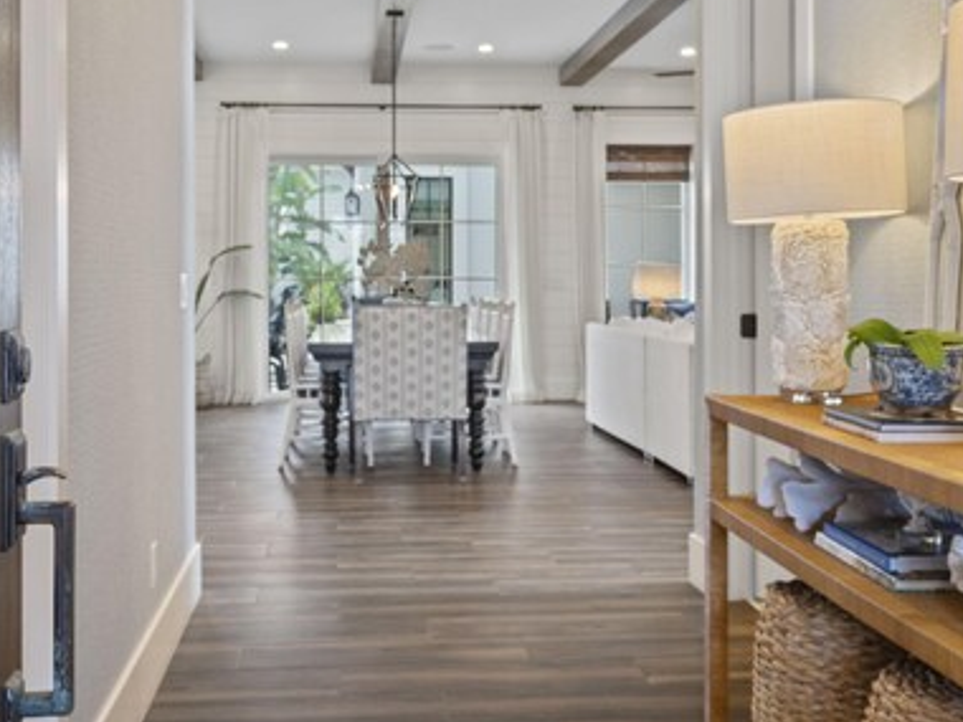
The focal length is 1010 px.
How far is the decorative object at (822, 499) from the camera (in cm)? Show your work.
Edges: (765, 459), (905, 516)
Physical span ≈ 30.7 cm
Span in the image = √((905 - 765)² + (516 - 459)²) = 151 px
Depth = focal length · physical span / span in the image = 1010 · 30.7 / 151 = 205.3 cm
